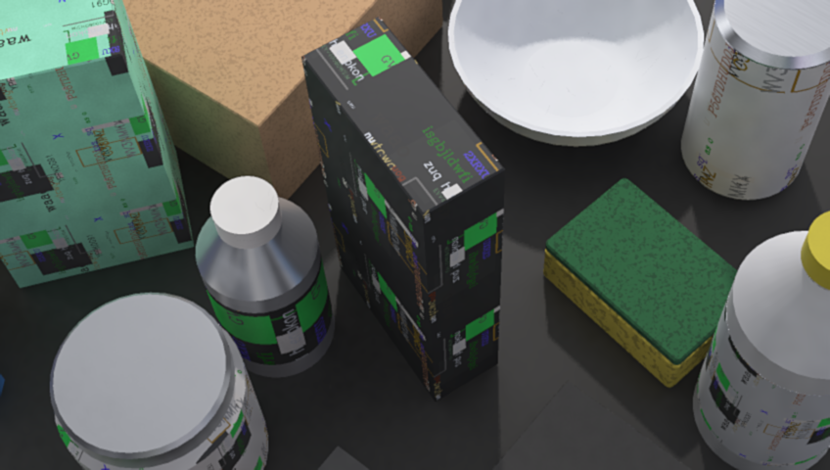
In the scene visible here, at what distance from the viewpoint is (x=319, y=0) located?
67.4cm

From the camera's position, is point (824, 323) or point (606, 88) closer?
point (824, 323)

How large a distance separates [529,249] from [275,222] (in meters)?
0.173

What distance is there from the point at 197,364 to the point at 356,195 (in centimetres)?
10.1

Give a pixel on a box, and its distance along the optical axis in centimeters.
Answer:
[410,204], 49.2 centimeters

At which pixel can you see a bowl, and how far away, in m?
(576, 64), 0.739 m

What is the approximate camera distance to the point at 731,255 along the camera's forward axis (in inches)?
26.59

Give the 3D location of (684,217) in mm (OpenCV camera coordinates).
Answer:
(146, -9, 688)

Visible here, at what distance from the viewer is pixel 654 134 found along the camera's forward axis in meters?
0.717

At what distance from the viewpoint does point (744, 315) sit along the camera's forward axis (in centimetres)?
52.7

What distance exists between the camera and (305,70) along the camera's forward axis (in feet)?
1.747

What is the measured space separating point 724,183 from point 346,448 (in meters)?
0.245

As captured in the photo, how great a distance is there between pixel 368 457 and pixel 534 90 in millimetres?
238

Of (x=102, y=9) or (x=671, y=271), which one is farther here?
(x=671, y=271)

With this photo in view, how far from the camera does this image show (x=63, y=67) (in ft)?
1.795

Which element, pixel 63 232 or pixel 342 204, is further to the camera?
pixel 63 232

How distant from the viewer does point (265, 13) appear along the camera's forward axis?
2.203 feet

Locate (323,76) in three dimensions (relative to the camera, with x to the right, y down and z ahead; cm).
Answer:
(-3.7, -6.5, 52.0)

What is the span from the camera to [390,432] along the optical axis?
63.2 centimetres
